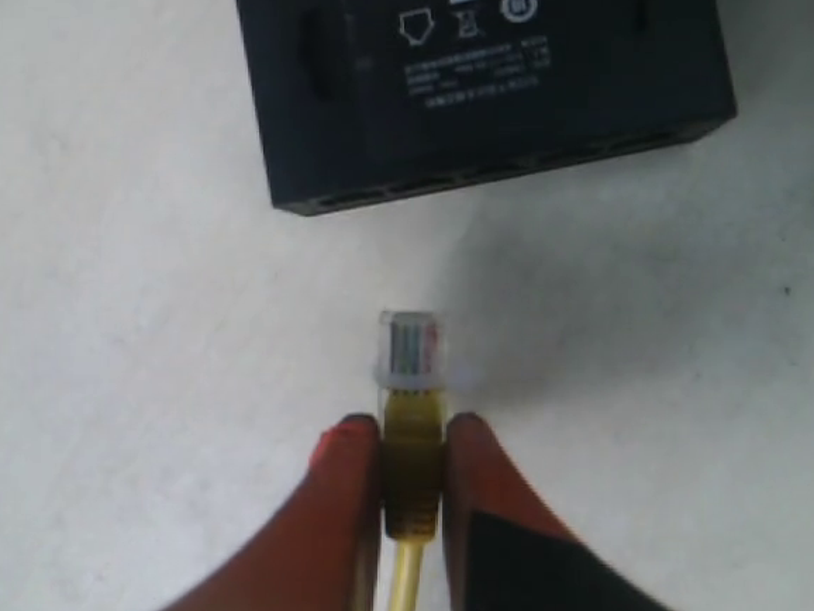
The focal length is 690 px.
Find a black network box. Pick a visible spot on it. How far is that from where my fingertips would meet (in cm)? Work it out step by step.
Where the fingertips would meet: pixel (416, 464), depth: about 12.0 cm
Black network box: pixel (403, 85), depth: about 12.1 cm
Ahead = object depth - fingertip depth = 12.1 - 12.0 = 0.1 cm
Right of the fingertips: about -0.2 cm
Down from the fingertips: about -6.6 cm
Straight-line distance = sqrt(ahead^2 + right^2 + down^2) = sqrt(0.1^2 + (-0.2)^2 + (-6.6)^2) = 6.6 cm
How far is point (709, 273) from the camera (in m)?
0.14
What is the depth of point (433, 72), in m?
0.12
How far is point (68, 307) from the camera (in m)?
0.15
